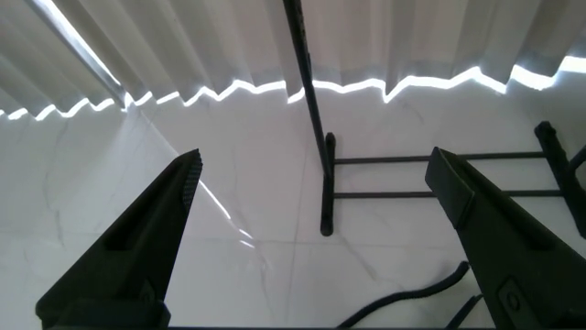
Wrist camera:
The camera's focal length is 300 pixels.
Checking: how far is pixel (490, 34) from my camera right now? Answer in cm.

104.2

Depth comparison between pixel (580, 93) and pixel (138, 140): which is farther?

pixel (138, 140)

Which has the larger distance to the camera, pixel (425, 228) or pixel (192, 80)?

pixel (192, 80)

